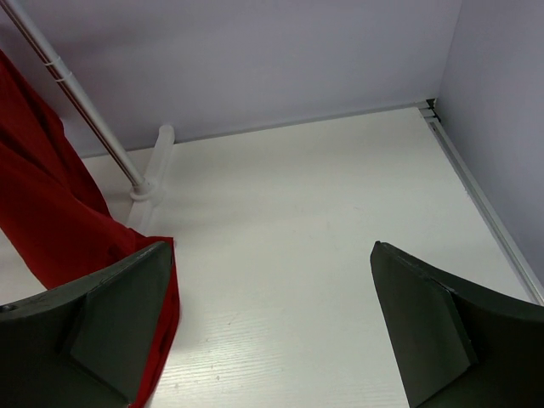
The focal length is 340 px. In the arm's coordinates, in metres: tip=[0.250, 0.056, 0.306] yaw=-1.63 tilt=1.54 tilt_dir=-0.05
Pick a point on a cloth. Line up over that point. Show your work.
Cloth: at (57, 221)
Going straight down, the gripper lands at: (311, 390)
Error right in the image ≈ -0.238 m
Error up in the image ≈ 0.120 m
Image right, in the arm's axes = (cos(yaw), sin(yaw)) = (cos(-1.63), sin(-1.63)) = (-0.059, -0.998)
Image up, in the arm's axes = (-sin(yaw), cos(yaw)) = (0.998, -0.059)
Move = error right × image right + error up × image up = -0.238 × (-0.059, -0.998) + 0.120 × (0.998, -0.059) = (0.134, 0.230) m
Goal = tip + move = (0.250, 0.056) + (0.134, 0.230) = (0.384, 0.286) m
Length of the move = √(0.134² + 0.230²) = 0.266 m
Lined up before moving (within 0.02 m)? 0.266 ≥ 0.02, so no
